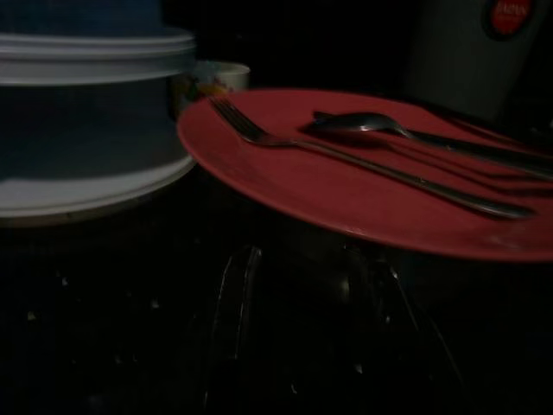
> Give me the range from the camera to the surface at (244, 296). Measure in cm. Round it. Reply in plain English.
The surface at (244, 296) has a depth from the camera of 8 centimetres.
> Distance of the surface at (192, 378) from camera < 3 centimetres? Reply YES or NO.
NO
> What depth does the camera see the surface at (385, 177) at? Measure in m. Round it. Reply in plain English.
Relative to the camera, the surface at (385, 177) sits at a depth of 0.17 metres.
